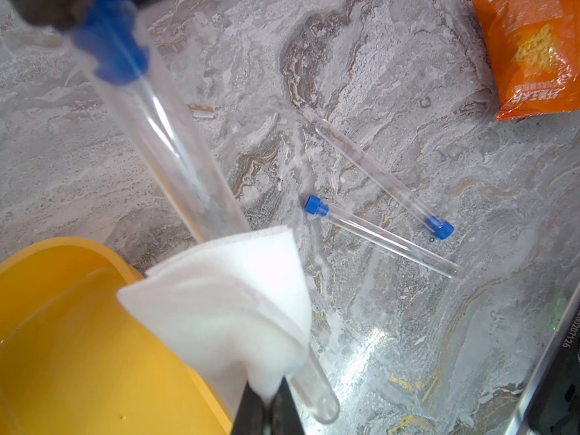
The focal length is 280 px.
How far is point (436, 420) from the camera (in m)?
0.24
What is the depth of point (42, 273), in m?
0.20
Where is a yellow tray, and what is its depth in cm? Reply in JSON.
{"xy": [28, 386], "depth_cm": 21.7}
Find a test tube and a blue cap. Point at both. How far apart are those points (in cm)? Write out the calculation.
Test tube: pixel (340, 217), depth ≈ 26.5 cm
Blue cap: pixel (318, 209), depth ≈ 25.1 cm
Gap in the image plane ≈ 2.5 cm
Depth gap = 26.5 − 25.1 = 1.4 cm
Distance = √(gap in the image plane² + depth gap²) = √(2.5² + 1.4²) = 2.9 cm
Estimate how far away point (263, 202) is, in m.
0.26
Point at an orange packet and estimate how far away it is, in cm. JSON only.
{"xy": [555, 55], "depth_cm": 25.9}
